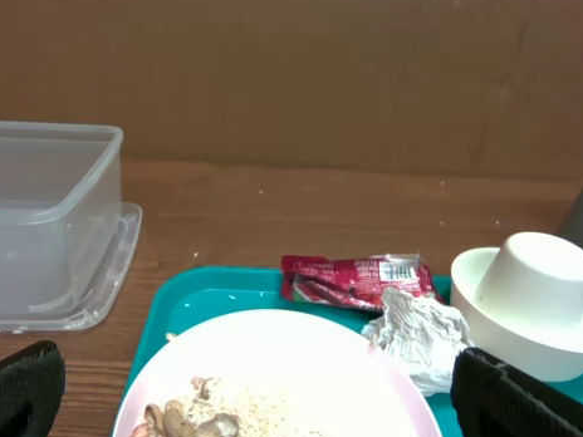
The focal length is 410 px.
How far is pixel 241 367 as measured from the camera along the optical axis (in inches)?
10.84

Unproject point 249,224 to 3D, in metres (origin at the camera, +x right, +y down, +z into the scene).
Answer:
(-0.049, 0.007, 0.467)

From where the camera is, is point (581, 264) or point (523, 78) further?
point (523, 78)

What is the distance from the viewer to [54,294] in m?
0.303

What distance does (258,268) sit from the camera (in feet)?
1.208

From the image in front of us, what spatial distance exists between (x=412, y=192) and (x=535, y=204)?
0.545ft

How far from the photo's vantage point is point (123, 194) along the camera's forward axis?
0.500 meters

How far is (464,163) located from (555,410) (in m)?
0.625

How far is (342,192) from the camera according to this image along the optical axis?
0.557 metres

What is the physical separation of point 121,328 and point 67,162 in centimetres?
20.1

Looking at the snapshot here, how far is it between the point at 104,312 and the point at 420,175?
48.5 cm

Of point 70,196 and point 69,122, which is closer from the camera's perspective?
point 70,196

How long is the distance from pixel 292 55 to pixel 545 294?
40.5 centimetres

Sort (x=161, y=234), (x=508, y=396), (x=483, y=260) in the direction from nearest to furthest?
1. (x=508, y=396)
2. (x=483, y=260)
3. (x=161, y=234)

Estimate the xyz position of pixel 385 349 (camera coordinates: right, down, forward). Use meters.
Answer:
(0.064, 0.091, 0.287)

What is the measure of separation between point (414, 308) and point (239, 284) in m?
0.149

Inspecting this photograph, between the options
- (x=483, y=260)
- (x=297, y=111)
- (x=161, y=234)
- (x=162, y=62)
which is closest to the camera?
(x=483, y=260)

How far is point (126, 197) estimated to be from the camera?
1.621ft

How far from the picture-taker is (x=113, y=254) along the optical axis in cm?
38.7

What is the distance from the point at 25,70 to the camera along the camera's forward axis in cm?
52.3

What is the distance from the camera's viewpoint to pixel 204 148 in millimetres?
598

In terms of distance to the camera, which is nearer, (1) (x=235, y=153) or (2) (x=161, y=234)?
(2) (x=161, y=234)

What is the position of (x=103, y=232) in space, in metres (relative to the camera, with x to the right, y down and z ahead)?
(-0.177, 0.014, 0.371)
